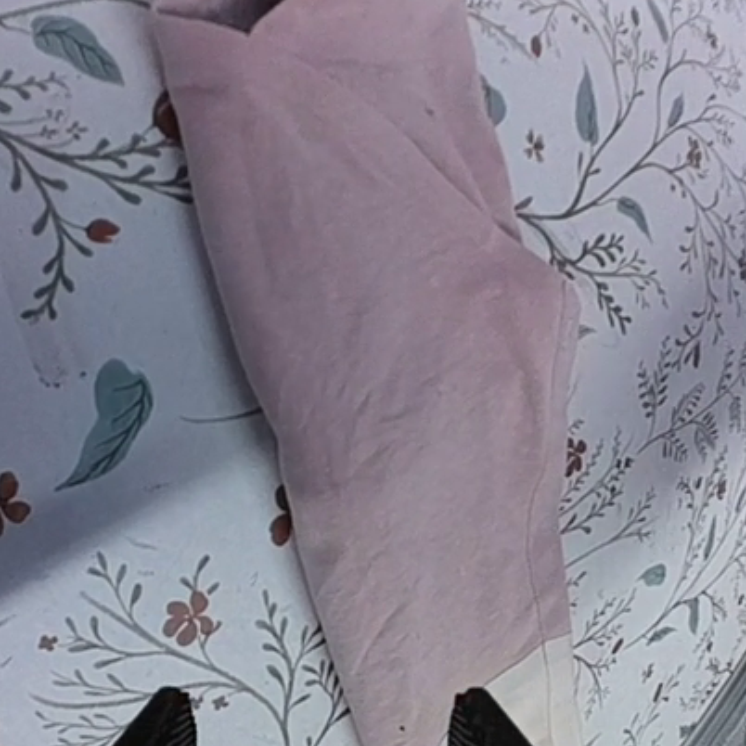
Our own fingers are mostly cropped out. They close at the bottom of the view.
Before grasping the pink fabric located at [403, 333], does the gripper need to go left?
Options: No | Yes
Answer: No
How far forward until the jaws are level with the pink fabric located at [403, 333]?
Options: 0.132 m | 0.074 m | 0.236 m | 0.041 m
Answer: 0.074 m
